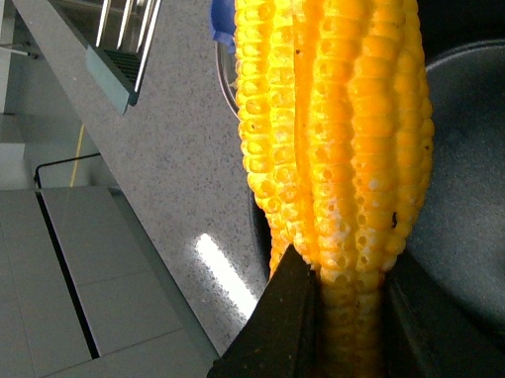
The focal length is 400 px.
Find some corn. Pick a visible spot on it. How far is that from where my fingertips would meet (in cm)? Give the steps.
Where the fingertips would meet: pixel (329, 233), depth ≈ 10.0 cm
Corn: pixel (336, 130), depth ≈ 7.6 cm
Ahead = object depth - fingertip depth = 7.6 - 10.0 = -2.4 cm
Right of the fingertips ≈ -0.1 cm
Down from the fingertips ≈ -2.5 cm
Total distance = √(ahead² + right² + down²) = √((-2.4)² + (-0.1)² + (-2.5)²) = 3.5 cm
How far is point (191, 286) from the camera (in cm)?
38.8
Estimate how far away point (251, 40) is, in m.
0.088
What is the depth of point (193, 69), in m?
0.384
